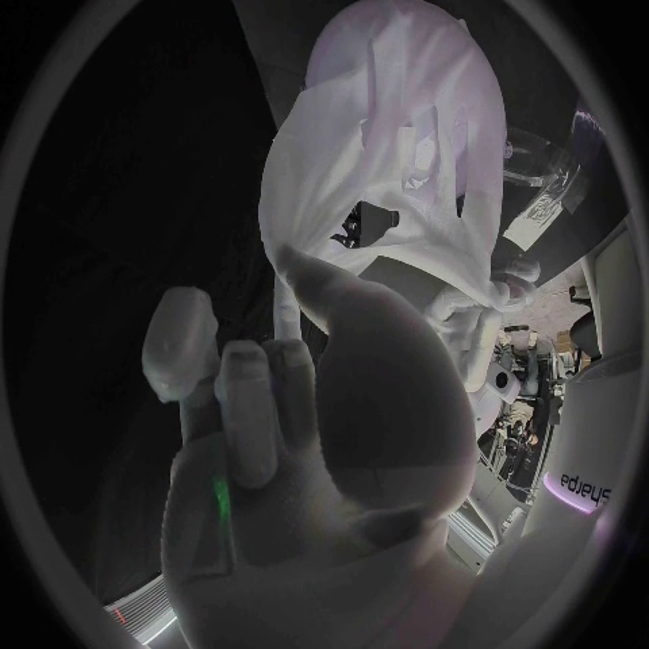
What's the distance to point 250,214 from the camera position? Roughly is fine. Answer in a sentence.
The distance from the camera to point 250,214 is 26 in.
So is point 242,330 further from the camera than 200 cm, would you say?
Nope.
